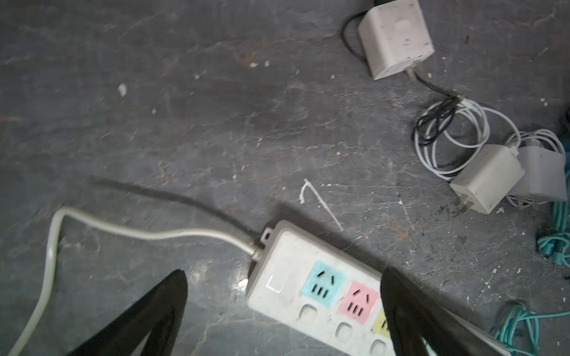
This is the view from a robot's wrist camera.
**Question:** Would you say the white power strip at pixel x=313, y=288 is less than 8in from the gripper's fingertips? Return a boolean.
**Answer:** True

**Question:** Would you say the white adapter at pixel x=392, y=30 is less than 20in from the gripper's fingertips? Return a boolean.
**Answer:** True

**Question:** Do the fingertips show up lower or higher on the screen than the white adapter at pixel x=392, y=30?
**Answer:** Lower

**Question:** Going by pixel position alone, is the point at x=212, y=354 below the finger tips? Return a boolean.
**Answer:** True

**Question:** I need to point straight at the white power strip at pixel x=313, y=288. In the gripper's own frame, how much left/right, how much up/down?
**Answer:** Right 1.2in, down 3.8in

